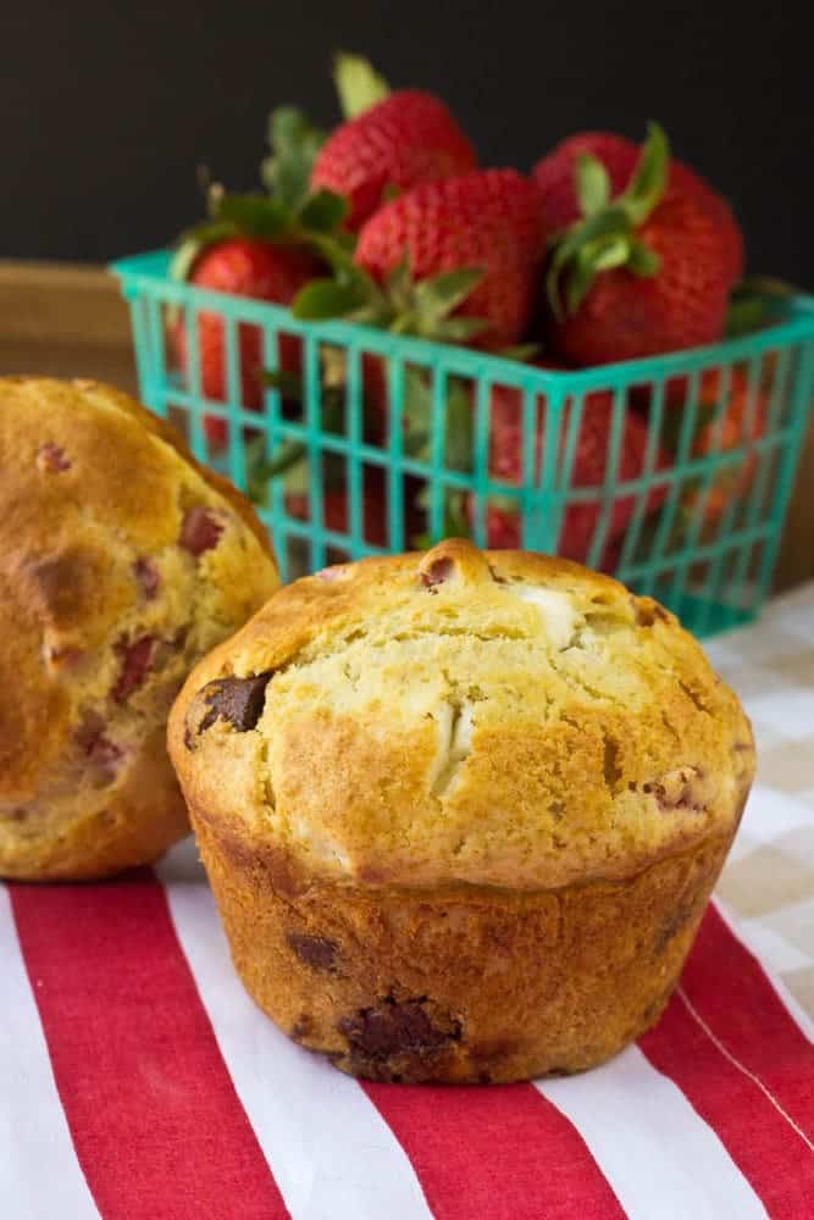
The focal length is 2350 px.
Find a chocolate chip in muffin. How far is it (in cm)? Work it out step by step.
Position in the image: (396, 1030)
Opposite edges: (339, 1031), (460, 1029)
Size in the image = sqrt((460 - 339)^2 + (1031 - 1029)^2) = 121 px
Actual size: about 1.6 cm
Distance = focal length * actual size / size in the image = 2350 * 1.6 / 121 = 31.1 cm
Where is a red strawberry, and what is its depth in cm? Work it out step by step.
Position in the image: (636, 267)
Opposite edges: (616, 360), (663, 133)
Size in the image = sqrt((663 - 616)^2 + (360 - 133)^2) = 232 px
Actual size: about 4.2 cm
Distance = focal length * actual size / size in the image = 2350 * 4.2 / 232 = 42.5 cm
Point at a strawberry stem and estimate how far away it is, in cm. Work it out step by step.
Position in the image: (607, 226)
Opposite edges: (553, 314), (663, 131)
Size in the image = sqrt((663 - 553)^2 + (314 - 131)^2) = 214 px
Actual size: about 3.8 cm
Distance = focal length * actual size / size in the image = 2350 * 3.8 / 214 = 41.7 cm
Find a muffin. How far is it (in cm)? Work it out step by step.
Position in the image: (463, 809)
Opposite edges: (180, 775), (731, 838)
Size in the image = sqrt((731 - 180)^2 + (838 - 775)^2) = 555 px
Actual size: about 7.5 cm
Distance = focal length * actual size / size in the image = 2350 * 7.5 / 555 = 31.8 cm
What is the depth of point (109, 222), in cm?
59.1
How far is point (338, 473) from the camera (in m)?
0.456
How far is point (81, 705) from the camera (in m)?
0.344
